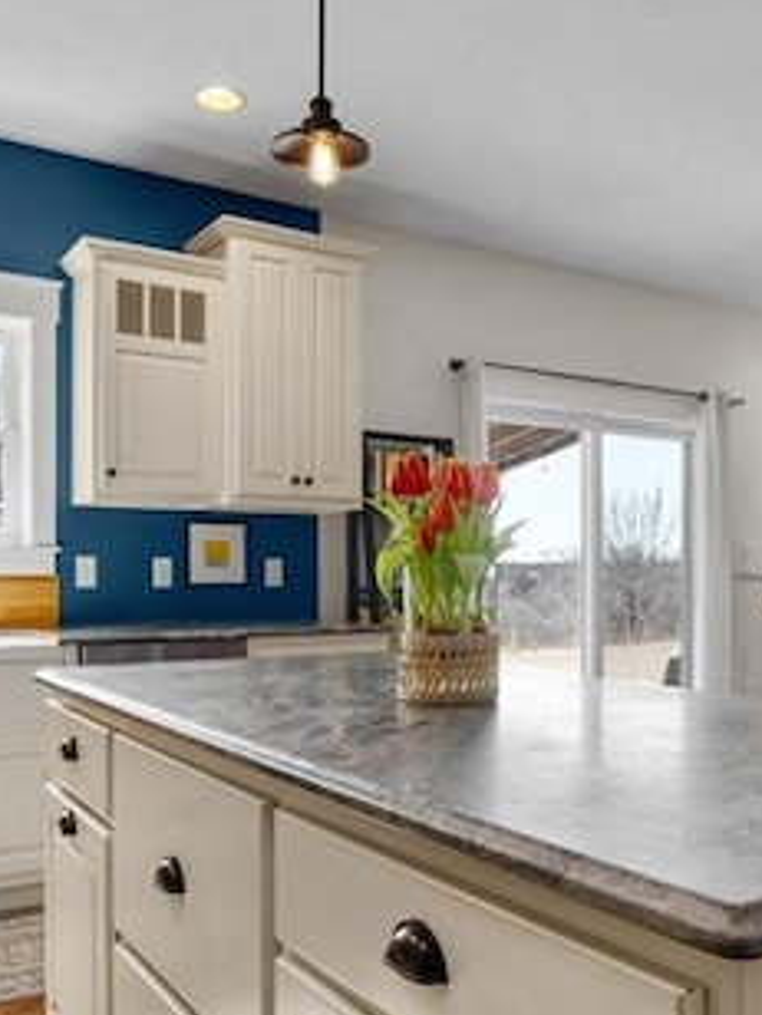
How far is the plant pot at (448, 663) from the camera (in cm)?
163.5
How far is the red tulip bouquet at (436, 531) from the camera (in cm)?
157.2
